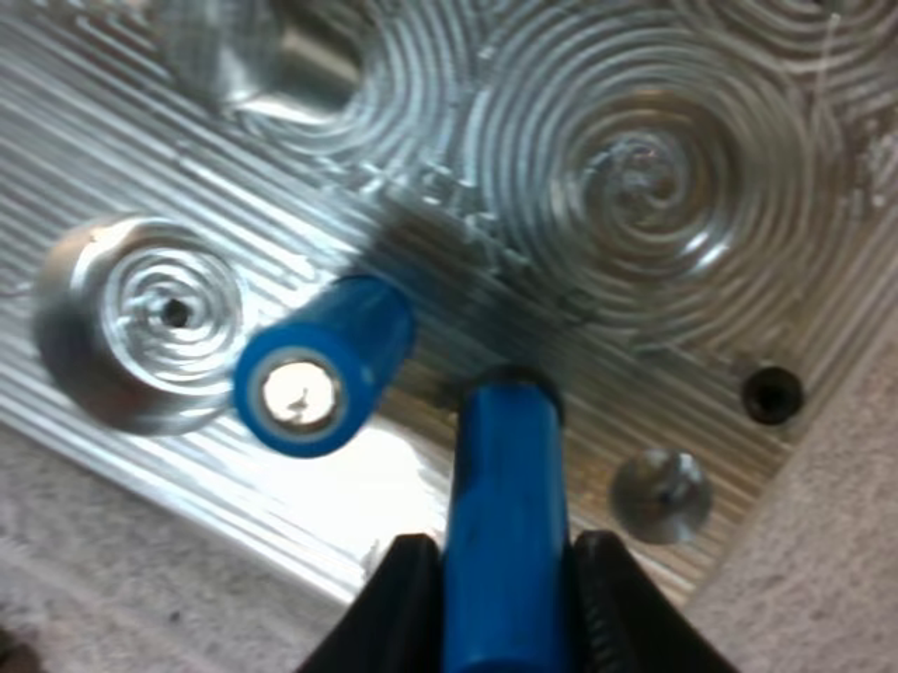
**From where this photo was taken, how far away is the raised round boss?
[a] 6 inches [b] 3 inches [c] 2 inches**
a

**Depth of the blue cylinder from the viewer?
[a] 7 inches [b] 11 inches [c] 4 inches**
c

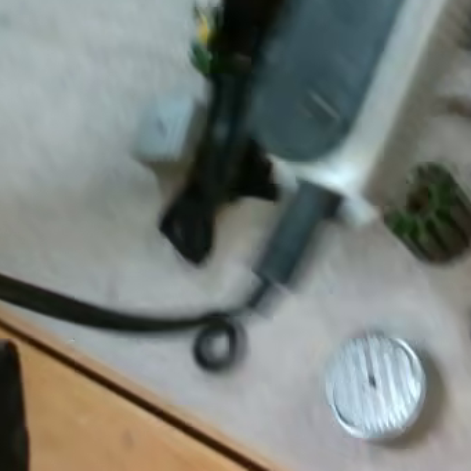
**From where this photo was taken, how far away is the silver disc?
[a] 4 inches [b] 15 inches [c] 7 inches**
b

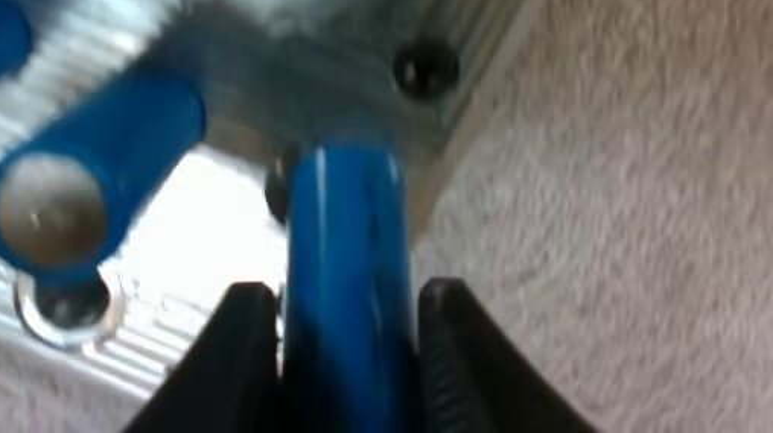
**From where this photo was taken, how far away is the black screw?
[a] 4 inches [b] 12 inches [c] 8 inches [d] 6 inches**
d

